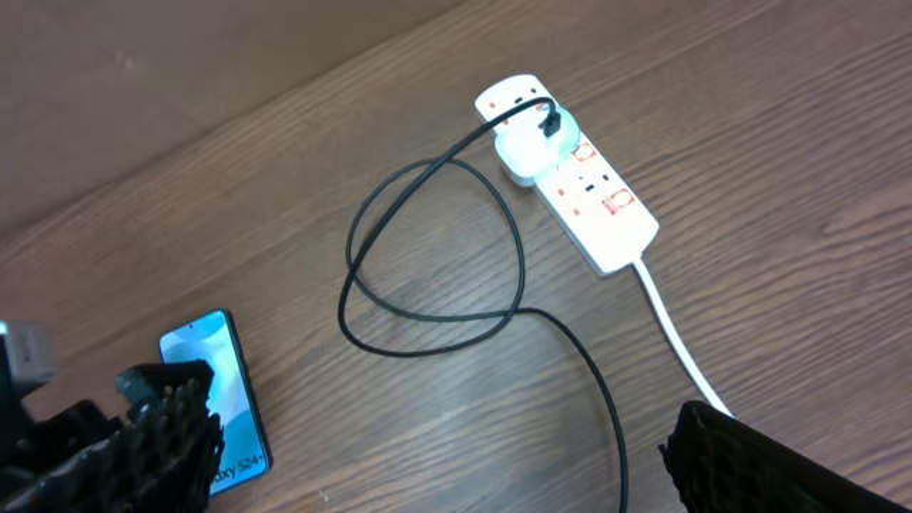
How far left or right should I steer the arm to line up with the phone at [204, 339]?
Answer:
Approximately 23.8 cm left.
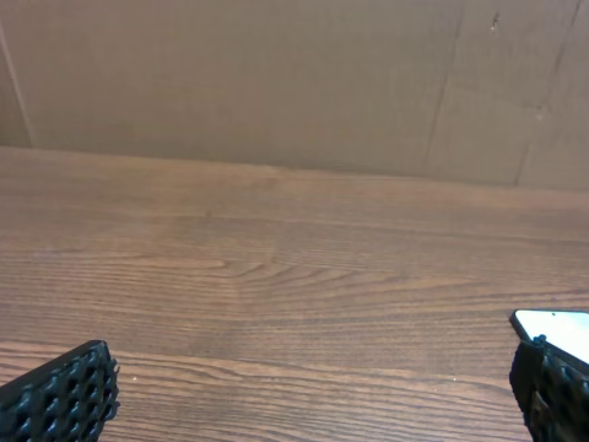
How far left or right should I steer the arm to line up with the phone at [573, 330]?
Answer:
Approximately 22.9 cm right.
